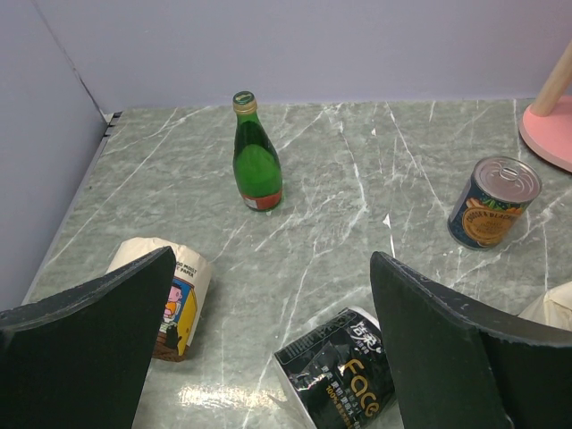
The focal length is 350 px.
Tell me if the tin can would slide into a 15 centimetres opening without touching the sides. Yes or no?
yes
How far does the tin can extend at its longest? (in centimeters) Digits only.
12.6
